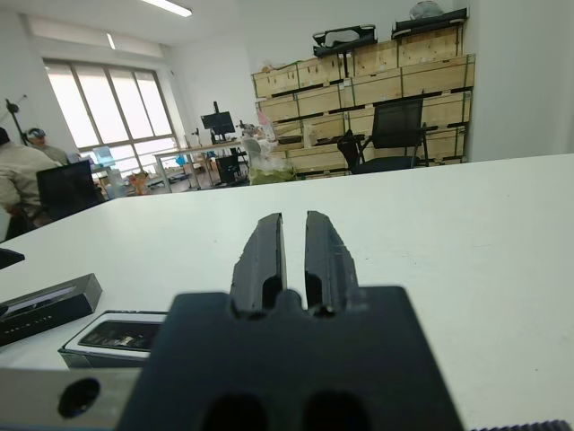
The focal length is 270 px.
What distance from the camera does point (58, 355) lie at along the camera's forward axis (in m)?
0.227

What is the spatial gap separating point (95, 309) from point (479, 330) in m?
0.357

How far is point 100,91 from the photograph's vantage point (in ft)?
12.495

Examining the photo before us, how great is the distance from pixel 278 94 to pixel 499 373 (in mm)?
2931

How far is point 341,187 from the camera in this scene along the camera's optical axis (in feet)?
1.973

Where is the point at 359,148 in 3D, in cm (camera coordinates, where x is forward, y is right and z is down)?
(237.0, 56.0, -72.9)

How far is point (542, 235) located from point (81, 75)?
5.046 m

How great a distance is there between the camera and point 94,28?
3.451m

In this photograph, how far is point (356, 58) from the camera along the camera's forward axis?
236.2cm

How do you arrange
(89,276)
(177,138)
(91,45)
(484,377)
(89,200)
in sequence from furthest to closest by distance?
(177,138) > (91,45) > (89,200) > (89,276) > (484,377)

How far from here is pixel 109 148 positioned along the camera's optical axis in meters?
3.749

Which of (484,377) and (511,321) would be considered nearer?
(484,377)

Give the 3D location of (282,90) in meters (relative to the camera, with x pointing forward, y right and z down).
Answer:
(2.651, -0.142, -1.397)

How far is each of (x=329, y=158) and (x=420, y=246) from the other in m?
2.491

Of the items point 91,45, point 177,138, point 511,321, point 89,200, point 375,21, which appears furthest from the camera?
point 177,138

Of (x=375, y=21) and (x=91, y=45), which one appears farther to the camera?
(x=91, y=45)

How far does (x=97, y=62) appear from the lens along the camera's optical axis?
142.25 inches

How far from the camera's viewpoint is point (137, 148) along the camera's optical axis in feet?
13.909

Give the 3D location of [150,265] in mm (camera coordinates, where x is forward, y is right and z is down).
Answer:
(373, -205, 49)

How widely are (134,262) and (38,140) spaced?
377.5 cm

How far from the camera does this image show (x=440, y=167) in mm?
615

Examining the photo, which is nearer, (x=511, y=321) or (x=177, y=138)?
(x=511, y=321)

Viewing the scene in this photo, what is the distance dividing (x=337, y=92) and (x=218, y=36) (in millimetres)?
2464
